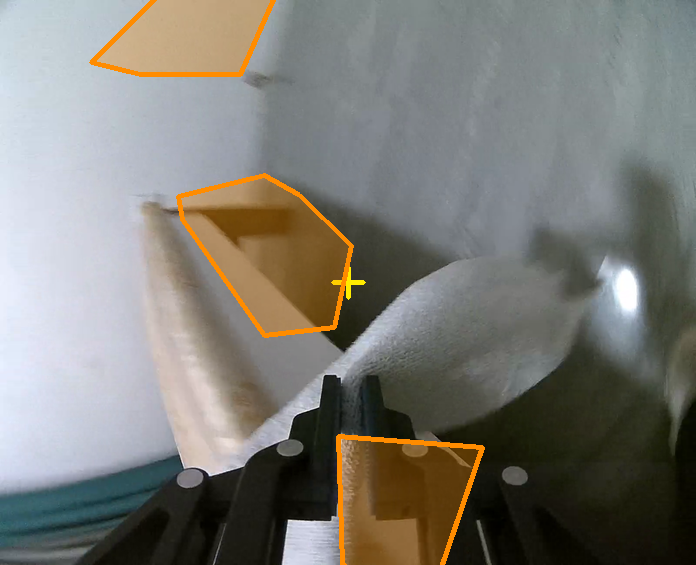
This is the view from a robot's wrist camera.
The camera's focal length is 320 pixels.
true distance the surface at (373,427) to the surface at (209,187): 100.4 centimeters
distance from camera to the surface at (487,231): 47.2 centimeters
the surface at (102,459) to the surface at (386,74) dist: 182.3 centimeters
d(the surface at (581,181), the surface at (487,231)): 17.5 centimeters
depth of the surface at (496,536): 4.6 centimeters
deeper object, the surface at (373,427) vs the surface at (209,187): The surface at (209,187)
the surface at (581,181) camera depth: 33.5 centimeters
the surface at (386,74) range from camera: 54.4 centimeters
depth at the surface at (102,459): 105.5 centimeters
